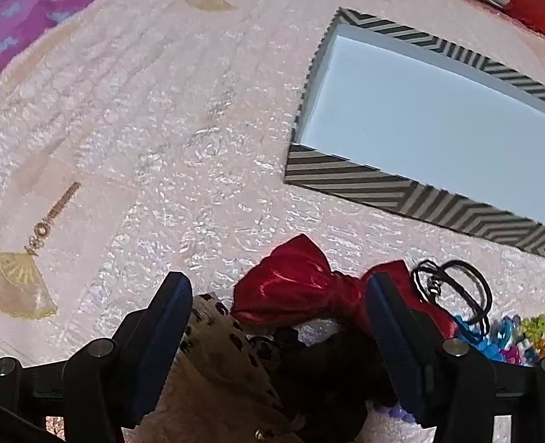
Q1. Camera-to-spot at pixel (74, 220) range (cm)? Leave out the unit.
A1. 20.4

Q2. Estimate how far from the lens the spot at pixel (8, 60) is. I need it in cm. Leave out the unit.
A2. 29.9

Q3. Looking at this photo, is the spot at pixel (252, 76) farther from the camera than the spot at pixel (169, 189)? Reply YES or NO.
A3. YES

